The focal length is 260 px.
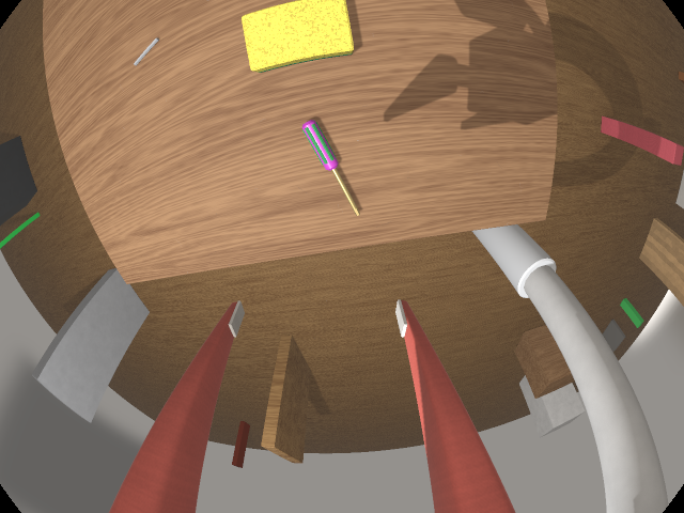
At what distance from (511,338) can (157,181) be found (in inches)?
80.64

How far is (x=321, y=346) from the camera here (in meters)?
1.483

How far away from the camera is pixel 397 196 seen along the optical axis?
0.303 metres

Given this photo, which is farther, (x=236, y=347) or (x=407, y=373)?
(x=407, y=373)

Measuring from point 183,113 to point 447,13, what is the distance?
0.329 m

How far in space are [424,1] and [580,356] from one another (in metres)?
0.454

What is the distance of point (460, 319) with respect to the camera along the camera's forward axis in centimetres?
135.3

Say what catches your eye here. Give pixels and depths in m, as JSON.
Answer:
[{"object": "sponge", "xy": [297, 33], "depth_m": 0.176}, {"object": "screwdriver", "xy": [326, 156], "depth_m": 0.261}]

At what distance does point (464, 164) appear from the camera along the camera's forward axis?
0.905ft

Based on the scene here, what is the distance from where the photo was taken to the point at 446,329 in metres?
1.404

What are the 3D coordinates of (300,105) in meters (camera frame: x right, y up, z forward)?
(-0.045, 0.164, 0.242)

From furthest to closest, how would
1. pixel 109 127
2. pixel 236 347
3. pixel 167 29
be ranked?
1. pixel 236 347
2. pixel 109 127
3. pixel 167 29

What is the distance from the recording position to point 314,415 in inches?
85.91

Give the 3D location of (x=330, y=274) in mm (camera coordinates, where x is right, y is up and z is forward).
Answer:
(-51, -80, 1163)

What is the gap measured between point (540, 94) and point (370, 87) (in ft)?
0.745

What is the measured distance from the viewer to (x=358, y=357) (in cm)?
155.0

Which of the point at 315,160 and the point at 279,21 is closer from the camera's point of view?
the point at 279,21

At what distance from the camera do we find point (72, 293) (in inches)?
53.01
